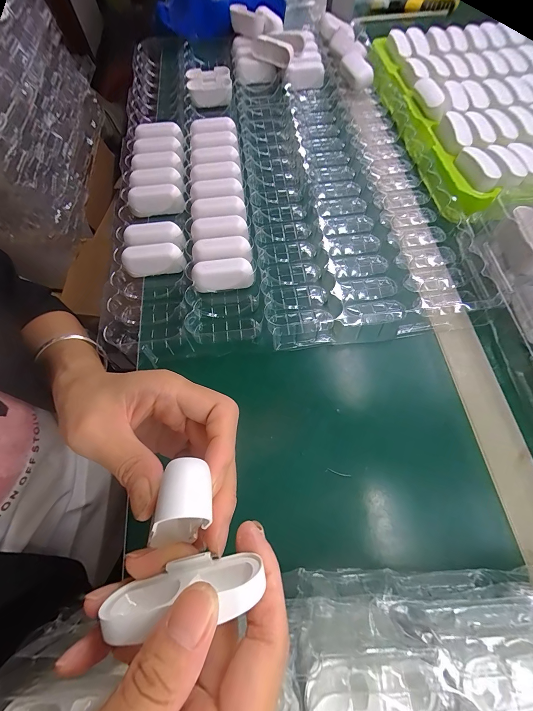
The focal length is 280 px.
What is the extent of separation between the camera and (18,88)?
2.004 feet

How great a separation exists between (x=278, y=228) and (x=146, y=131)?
235 mm

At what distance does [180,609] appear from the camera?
99 millimetres

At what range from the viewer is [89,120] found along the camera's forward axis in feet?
2.887

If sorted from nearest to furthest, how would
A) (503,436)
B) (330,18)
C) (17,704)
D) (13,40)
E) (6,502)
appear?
(17,704), (6,502), (503,436), (330,18), (13,40)

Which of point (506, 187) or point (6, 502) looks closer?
point (6, 502)

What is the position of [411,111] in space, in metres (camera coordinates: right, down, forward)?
(0.206, -0.347, 0.403)

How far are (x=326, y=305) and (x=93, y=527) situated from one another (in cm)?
33.0

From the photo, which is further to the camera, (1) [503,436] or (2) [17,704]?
(1) [503,436]

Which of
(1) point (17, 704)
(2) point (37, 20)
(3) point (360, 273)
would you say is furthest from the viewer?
(2) point (37, 20)

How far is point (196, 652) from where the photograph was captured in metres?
0.095

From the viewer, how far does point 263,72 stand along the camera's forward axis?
1.506ft

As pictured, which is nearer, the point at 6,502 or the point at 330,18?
the point at 6,502

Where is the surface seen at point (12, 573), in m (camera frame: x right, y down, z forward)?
(-0.167, 0.143, 0.186)

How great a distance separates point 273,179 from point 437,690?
0.466 metres

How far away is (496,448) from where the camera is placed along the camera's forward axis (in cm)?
24.8

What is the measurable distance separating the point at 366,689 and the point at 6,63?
1.082 meters

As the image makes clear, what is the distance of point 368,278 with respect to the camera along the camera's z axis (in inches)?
12.17

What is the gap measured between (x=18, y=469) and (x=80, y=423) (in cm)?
11.1

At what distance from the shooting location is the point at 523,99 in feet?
1.233

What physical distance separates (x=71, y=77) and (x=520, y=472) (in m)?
1.361

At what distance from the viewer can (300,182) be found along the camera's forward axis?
1.231ft

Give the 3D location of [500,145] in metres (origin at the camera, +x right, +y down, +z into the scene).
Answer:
(0.283, -0.254, 0.343)
